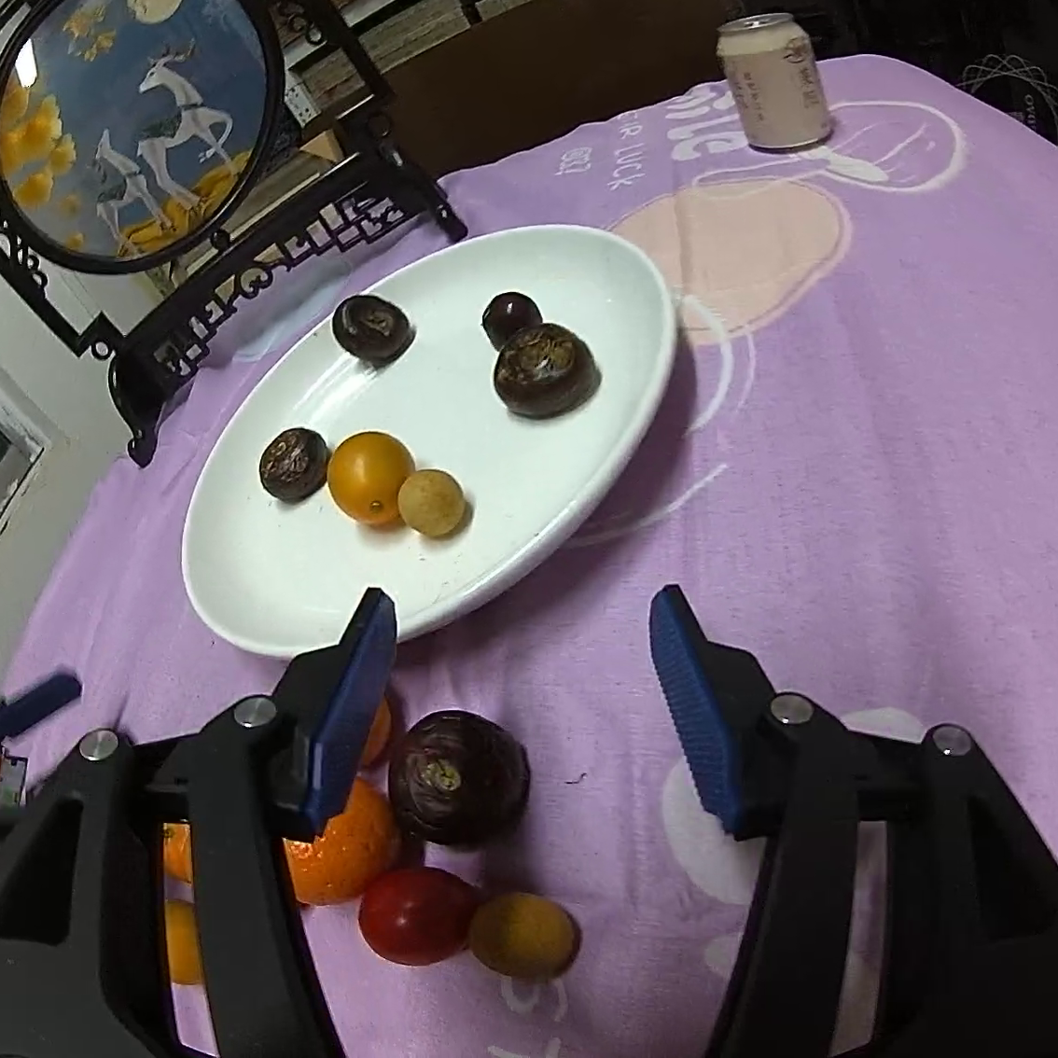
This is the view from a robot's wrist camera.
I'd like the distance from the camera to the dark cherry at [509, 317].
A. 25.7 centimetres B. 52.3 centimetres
A
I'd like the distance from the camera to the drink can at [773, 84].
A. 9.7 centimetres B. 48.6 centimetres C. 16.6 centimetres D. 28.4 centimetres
D
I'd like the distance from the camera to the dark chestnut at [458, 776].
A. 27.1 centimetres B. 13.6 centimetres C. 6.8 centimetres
B
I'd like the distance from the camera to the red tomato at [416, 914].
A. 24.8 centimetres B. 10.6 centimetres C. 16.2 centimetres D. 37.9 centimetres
B
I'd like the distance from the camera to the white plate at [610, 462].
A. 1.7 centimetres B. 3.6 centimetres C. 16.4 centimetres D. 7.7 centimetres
C
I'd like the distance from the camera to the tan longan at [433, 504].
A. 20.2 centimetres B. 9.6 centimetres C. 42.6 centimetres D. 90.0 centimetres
A
